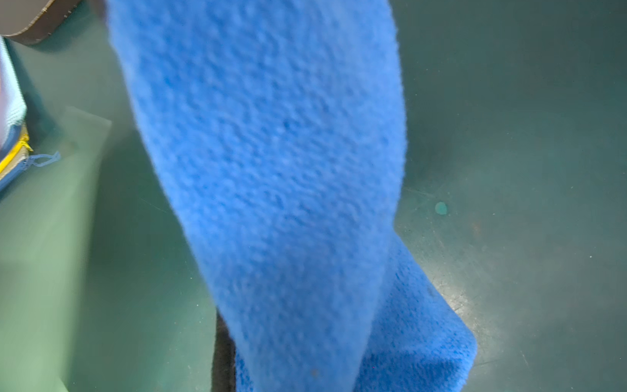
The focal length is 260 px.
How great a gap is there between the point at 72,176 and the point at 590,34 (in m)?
0.510

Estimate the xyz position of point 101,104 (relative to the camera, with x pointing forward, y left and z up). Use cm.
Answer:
(28.1, 24.1, 9.6)

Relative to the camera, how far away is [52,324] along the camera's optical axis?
29.6cm

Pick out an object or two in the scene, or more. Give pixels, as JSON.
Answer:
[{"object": "blue cloth", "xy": [268, 156]}]

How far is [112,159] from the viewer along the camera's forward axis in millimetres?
280

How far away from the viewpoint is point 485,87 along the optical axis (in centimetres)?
22.0

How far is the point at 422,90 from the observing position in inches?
8.97

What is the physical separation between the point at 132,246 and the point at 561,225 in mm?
405

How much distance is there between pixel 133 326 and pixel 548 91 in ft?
1.469

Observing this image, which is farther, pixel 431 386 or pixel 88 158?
pixel 88 158

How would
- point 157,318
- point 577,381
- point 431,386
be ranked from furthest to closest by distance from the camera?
point 157,318
point 577,381
point 431,386

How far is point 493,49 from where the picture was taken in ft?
0.719

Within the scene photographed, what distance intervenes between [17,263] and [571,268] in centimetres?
59.0

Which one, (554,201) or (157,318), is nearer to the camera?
(554,201)

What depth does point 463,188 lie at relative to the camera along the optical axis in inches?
8.81

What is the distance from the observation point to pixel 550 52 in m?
0.213

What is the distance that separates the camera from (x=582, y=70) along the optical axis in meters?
0.210

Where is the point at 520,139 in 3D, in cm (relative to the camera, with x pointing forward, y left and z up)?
(21.7, -16.5, 4.2)
